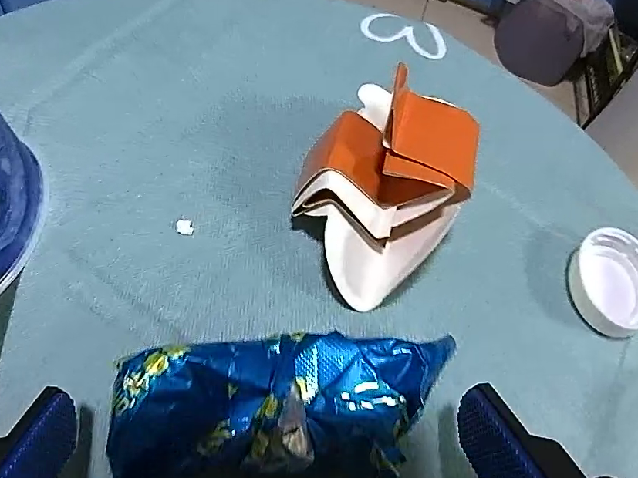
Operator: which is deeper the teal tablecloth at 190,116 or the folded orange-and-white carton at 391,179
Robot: teal tablecloth
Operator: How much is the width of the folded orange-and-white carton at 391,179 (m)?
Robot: 0.049
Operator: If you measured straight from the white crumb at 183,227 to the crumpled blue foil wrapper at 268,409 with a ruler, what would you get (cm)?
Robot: 6.9
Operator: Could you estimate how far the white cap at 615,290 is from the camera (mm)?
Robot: 136
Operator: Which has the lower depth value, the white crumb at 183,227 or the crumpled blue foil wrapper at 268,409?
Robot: crumpled blue foil wrapper
